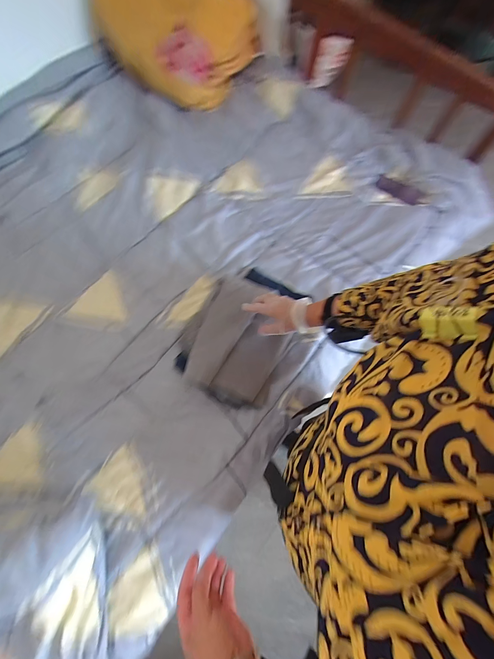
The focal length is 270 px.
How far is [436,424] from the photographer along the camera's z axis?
0.177 m

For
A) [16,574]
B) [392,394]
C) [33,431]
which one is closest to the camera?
[392,394]

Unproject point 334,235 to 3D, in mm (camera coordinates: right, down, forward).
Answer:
(269, -290, 835)

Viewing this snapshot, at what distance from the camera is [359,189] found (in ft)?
2.927

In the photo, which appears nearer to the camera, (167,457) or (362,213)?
(167,457)

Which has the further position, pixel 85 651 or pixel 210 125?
pixel 210 125

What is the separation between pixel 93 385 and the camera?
0.712 m

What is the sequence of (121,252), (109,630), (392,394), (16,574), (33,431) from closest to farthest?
1. (392,394)
2. (16,574)
3. (109,630)
4. (33,431)
5. (121,252)

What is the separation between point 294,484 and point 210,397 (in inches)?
14.67

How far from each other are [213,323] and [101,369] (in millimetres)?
328

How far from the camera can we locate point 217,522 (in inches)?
24.10

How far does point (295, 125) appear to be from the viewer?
96.5cm

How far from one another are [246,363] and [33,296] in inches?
25.97

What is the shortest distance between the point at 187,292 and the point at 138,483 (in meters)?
0.492

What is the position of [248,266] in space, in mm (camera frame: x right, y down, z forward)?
(3, -188, 810)

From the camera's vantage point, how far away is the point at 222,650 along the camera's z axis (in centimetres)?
28.8

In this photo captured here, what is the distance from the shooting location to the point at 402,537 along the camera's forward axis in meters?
0.151

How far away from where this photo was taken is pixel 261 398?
678 millimetres

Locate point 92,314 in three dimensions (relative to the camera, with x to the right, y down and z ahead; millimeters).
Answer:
(-434, -42, 763)

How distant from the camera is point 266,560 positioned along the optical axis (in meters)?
1.087

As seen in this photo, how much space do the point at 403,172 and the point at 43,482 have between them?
132.2 centimetres

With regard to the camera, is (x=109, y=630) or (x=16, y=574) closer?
(x=16, y=574)

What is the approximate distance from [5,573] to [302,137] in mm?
1344
